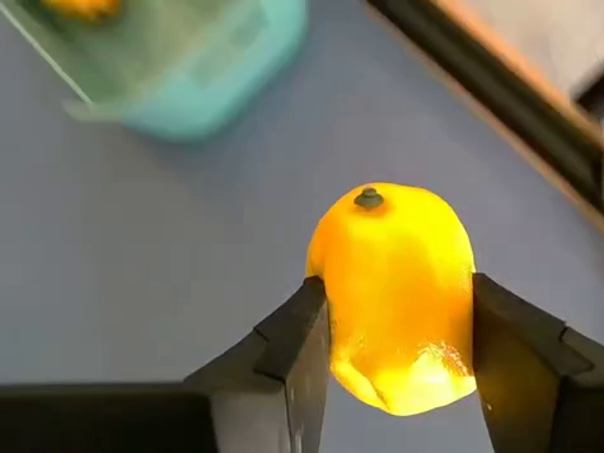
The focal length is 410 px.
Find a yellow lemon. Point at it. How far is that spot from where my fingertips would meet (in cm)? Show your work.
Where the fingertips would meet: pixel (386, 298), depth ≈ 10.9 cm
Yellow lemon: pixel (389, 256), depth ≈ 8.5 cm
Ahead = object depth - fingertip depth = 8.5 - 10.9 = -2.4 cm
Right of the fingertips ≈ -0.2 cm
Down from the fingertips ≈ -1.3 cm
Straight-line distance = √(ahead² + right² + down²) = √((-2.4)² + (-0.2)² + (-1.3)²) = 2.7 cm
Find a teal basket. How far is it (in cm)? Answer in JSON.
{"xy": [172, 96], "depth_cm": 18.4}
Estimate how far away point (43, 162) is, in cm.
26.3
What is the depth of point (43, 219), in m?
0.259
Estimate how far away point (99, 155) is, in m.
0.259
